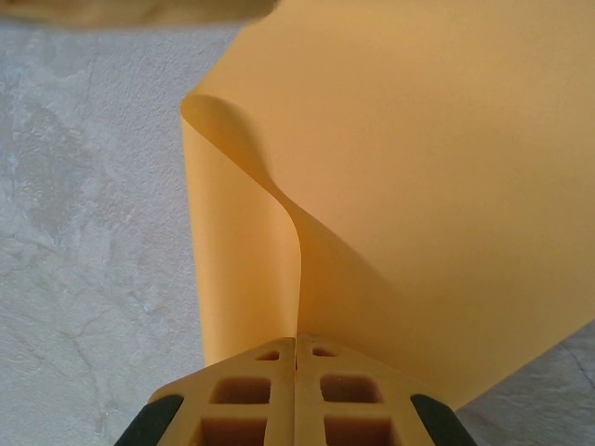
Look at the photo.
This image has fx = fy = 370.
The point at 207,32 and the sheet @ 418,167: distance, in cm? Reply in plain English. The 3D distance between the point at 207,32 and the sheet @ 418,167 comes to 6.6 cm.
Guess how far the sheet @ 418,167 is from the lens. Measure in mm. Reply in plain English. Relative to the camera, the sheet @ 418,167 sits at a depth of 79 mm.
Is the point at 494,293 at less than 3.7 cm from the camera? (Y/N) N
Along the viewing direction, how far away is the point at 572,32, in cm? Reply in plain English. The distance between the lens and the point at 572,32 is 6.6 cm.
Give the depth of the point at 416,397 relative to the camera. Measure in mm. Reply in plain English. The point at 416,397 has a depth from the camera of 63 mm.
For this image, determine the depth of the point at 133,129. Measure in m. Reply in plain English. The point at 133,129 has a depth from the camera of 0.112 m.
